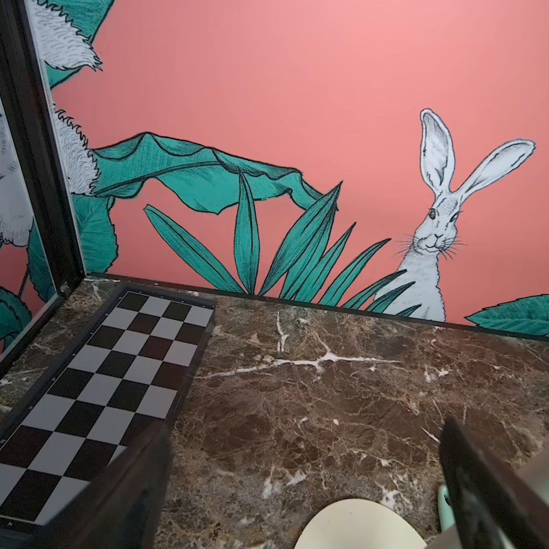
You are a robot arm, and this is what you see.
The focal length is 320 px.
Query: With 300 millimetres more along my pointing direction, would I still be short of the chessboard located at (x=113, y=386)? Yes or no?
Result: no
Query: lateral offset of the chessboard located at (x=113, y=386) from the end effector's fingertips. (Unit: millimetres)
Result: 178 millimetres left
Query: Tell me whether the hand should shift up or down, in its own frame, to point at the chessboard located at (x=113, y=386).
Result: down
